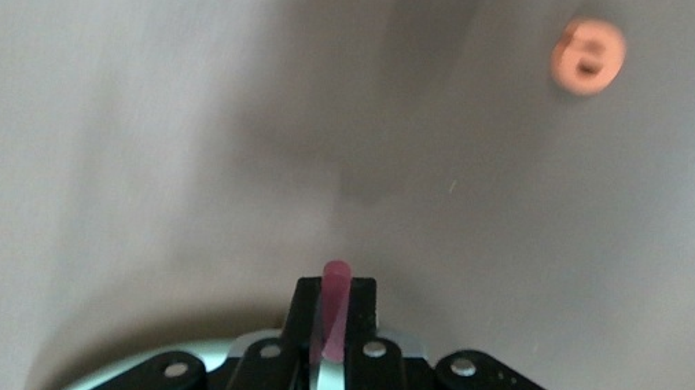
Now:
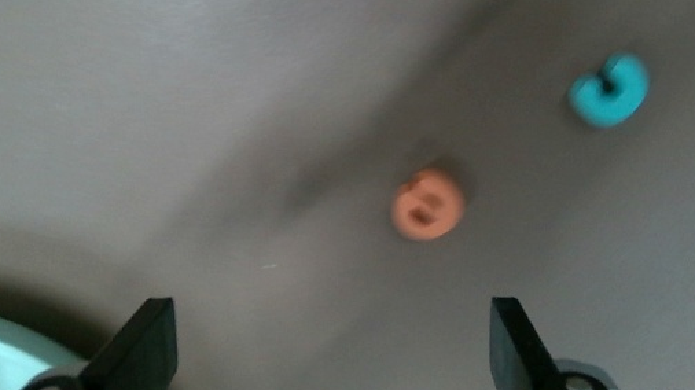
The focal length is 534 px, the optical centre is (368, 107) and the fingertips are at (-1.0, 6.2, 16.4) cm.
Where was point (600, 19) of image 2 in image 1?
out of view
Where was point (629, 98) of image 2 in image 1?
out of view
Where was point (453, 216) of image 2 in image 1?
[618, 53]
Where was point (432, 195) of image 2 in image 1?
[590, 42]
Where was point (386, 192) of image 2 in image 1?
[542, 60]
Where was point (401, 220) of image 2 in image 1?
[570, 80]
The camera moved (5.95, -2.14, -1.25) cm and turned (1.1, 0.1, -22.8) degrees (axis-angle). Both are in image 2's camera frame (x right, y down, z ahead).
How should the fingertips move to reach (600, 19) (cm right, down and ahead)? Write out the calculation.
Match in image 1: out of view, so can't triangulate
Depth ≈ 19.5 cm
Right of the camera = (x − centre x) × depth / focal length = (600 − 368) × 19.5 / 534 = 8.5 cm
Down from the camera = (y − centre y) × depth / focal length = (19 − 107) × 19.5 / 534 = -3.2 cm
From the fingertips = (right, down, depth) − fingertips = (8.5, -3.2, 19.5) − (-1.0, 6.2, 16.4) = (9.5, -9.4, 3.1) cm
Between the fingers? no
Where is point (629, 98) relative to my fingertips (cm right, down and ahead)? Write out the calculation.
Match in image 1: out of view, so can't triangulate
Depth ≈ 19.7 cm
Right of the camera = (x − centre x) × depth / focal length = (629 − 368) × 19.7 / 534 = 9.6 cm
Down from the camera = (y − centre y) × depth / focal length = (98 − 107) × 19.7 / 534 = -0.3 cm
From the fingertips = (right, down, depth) − fingertips = (9.6, -0.3, 19.7) − (-1.0, 6.2, 16.4) = (10.6, -6.5, 3.3) cm
Between the fingers? no
